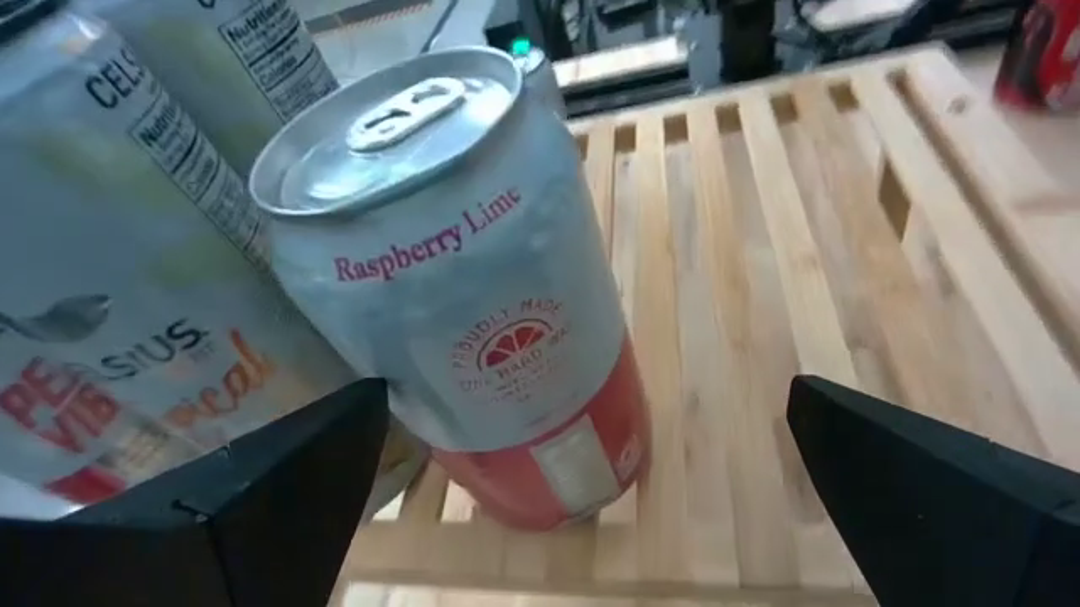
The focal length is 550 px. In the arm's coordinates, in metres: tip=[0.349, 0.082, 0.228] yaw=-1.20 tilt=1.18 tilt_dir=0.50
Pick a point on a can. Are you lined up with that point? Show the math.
Can: at (475, 287)
Where the gripper would land, going straight down: (655, 542)
Offset right in the image ~ -0.012 m
Offset up in the image ~ 0.003 m
Image right, in the arm's axes = (cos(yaw), sin(yaw)) = (cos(-1.20), sin(-1.20)) = (0.362, -0.932)
Image up, in the arm's axes = (-sin(yaw), cos(yaw)) = (0.932, 0.362)
Move = offset right * image right + offset up * image up = -0.012 * (0.362, -0.932) + 0.003 * (0.932, 0.362) = (-0.002, 0.012) m
Goal = tip + move = (0.349, 0.082) + (-0.002, 0.012) = (0.347, 0.094) m
Length of the move = sqrt((-0.002)**2 + 0.012**2) = 0.012 m
Lined up (within 0.02 m)? 0.012 < 0.02, so yes
